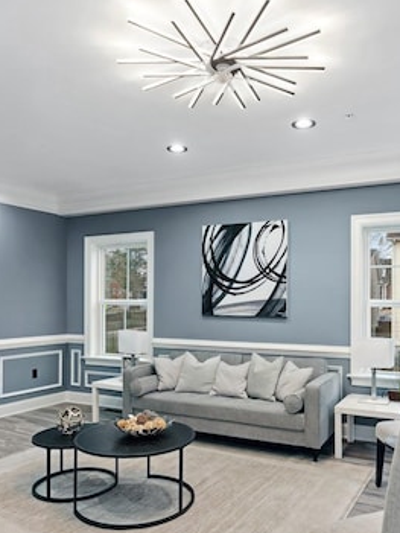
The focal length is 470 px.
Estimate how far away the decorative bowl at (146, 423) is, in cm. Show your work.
Opposite edges: (119, 430), (166, 419)
Actual size ≈ 31.4 cm
Size in the image = √((166 - 119)² + (430 - 419)²) = 48 px
Distance from the camera = focal length · actual size / size in the image = 470 · 31.4 / 48 = 307.5 cm
